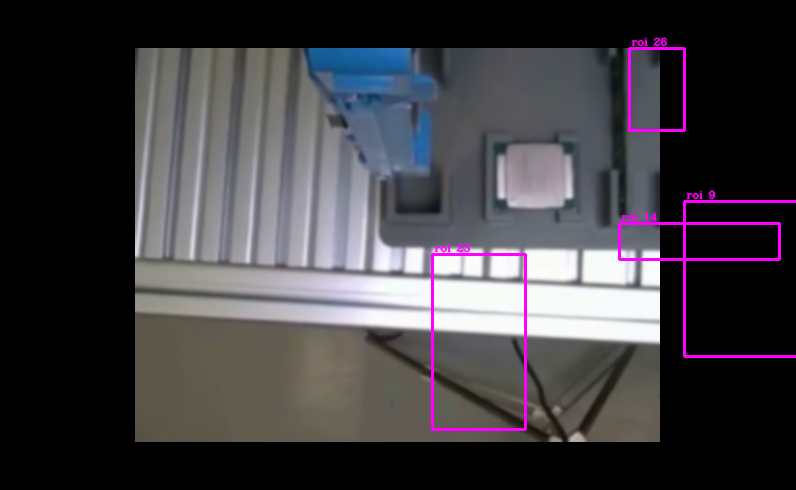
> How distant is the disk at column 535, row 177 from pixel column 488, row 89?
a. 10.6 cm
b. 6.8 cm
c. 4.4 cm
b.
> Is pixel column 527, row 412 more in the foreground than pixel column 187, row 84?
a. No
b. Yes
a.
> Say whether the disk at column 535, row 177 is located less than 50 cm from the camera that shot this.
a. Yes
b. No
a.
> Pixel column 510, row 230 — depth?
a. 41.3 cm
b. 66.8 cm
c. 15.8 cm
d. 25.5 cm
a.
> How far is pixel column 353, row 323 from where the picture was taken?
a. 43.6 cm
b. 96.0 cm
a.
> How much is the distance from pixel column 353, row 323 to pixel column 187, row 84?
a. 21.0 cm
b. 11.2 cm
a.
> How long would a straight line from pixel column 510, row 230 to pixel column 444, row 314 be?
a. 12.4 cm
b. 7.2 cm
b.
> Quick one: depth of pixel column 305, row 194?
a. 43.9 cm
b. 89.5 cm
a.
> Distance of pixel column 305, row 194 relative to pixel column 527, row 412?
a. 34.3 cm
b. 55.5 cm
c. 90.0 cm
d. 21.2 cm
c.
